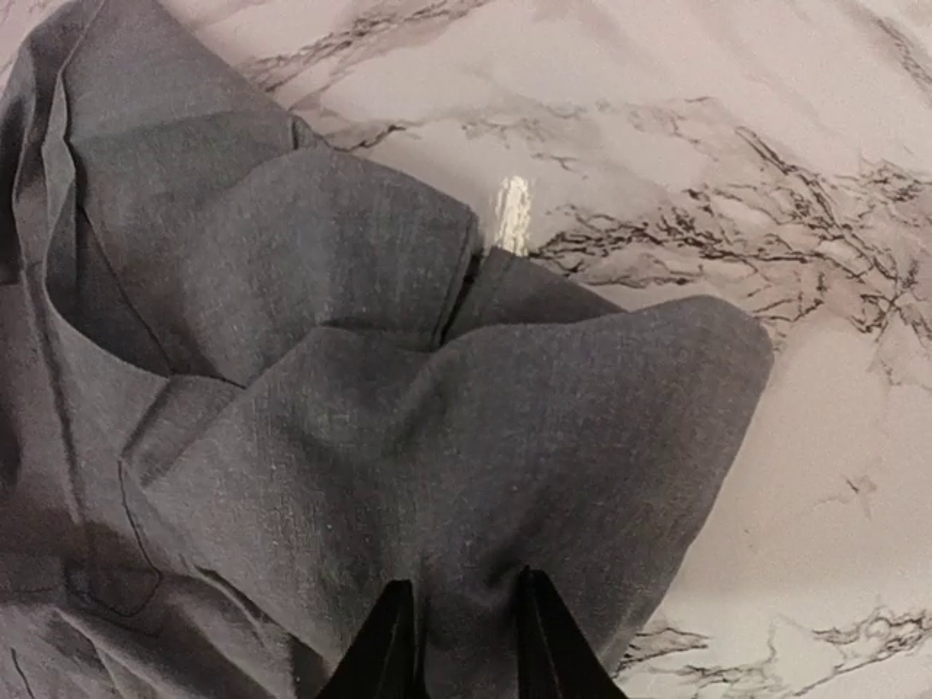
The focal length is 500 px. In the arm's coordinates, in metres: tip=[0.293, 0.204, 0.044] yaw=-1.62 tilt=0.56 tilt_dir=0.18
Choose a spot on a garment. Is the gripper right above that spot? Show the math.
Garment: at (277, 411)
Going straight down, the gripper lands at: (460, 600)
Offset right in the picture ≈ -0.042 m
Offset up in the picture ≈ 0.039 m
Picture right, in the arm's axes = (cos(yaw), sin(yaw)) = (cos(-1.62), sin(-1.62)) = (-0.049, -0.999)
Picture up, in the arm's axes = (-sin(yaw), cos(yaw)) = (0.999, -0.049)
Move = offset right × picture right + offset up × picture up = -0.042 × (-0.049, -0.999) + 0.039 × (0.999, -0.049) = (0.041, 0.040) m
Goal = tip + move = (0.293, 0.204) + (0.041, 0.040) = (0.334, 0.244) m
Length of the move = √(0.041² + 0.040²) = 0.057 m
Lined up (within 0.02 m)? 0.057 ≥ 0.02, so no
